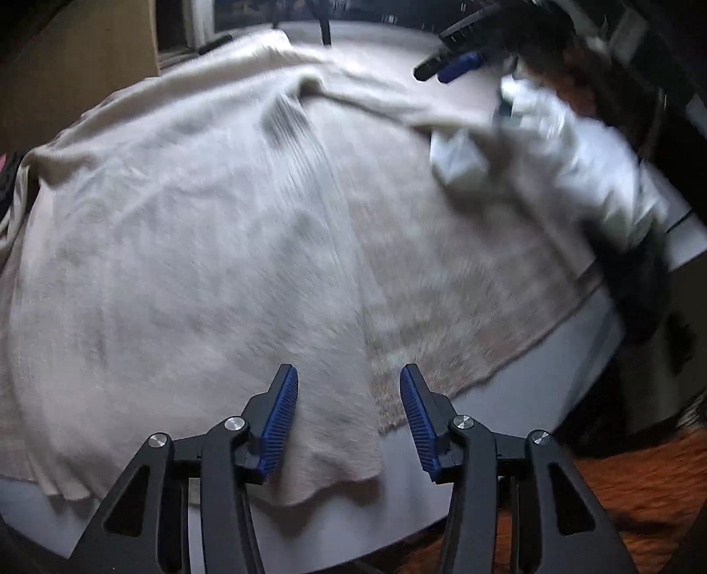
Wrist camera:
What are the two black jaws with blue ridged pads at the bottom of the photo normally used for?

They are used for gripping and holding objects.

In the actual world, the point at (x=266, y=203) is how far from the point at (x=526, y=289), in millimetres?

~216mm

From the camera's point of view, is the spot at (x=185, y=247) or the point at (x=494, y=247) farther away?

the point at (x=494, y=247)

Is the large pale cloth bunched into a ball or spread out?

Mostly spread out

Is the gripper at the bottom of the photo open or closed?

The gripper is open, with a gap between its two blue pads.

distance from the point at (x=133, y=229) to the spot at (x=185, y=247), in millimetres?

~52mm

